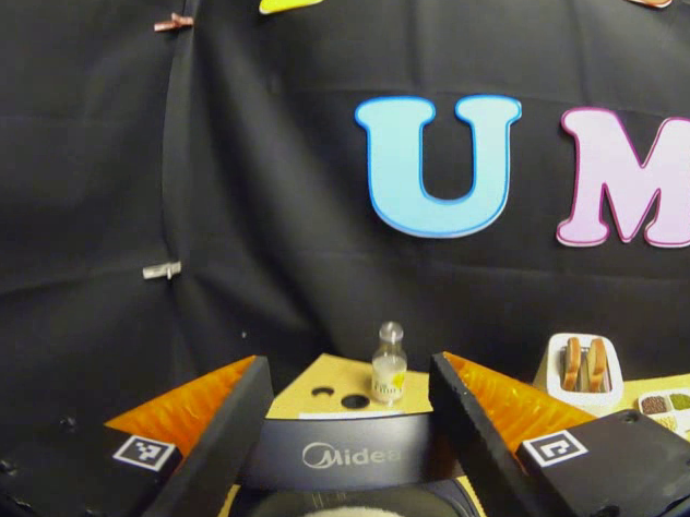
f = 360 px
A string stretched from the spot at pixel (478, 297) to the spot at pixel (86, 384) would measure 885mm.
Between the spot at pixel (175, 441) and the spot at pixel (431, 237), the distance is 630mm.
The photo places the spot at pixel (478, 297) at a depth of 656mm.
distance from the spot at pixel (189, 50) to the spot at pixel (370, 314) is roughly 906mm
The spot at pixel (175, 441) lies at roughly 80mm from the camera.
